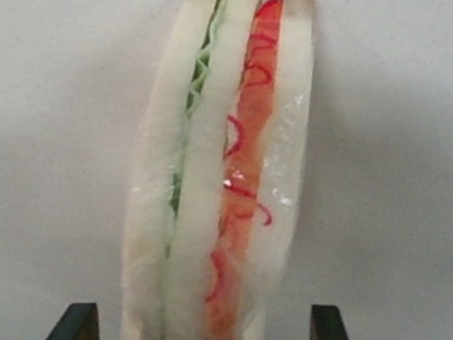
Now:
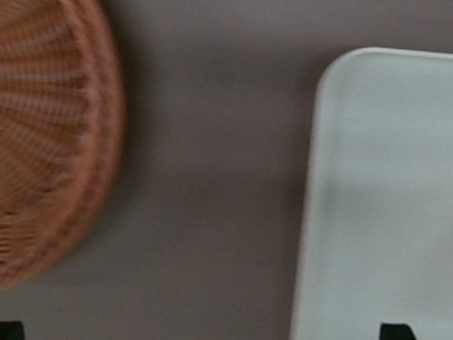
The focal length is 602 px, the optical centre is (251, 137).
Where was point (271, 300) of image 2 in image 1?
out of view
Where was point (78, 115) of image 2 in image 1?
out of view
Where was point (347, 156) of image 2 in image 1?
out of view
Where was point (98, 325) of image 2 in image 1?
out of view
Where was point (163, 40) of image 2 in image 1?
out of view
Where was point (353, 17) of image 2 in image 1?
out of view
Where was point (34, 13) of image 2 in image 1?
out of view
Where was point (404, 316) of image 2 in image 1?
out of view
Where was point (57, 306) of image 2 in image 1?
out of view
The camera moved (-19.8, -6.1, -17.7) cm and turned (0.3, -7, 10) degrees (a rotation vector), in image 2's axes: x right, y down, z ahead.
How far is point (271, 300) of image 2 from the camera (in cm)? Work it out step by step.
In image 1: out of view, so can't triangulate
Depth by eye: about 45.6 cm
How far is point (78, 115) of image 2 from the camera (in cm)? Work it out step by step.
In image 1: out of view, so can't triangulate
Depth by eye: about 41.2 cm
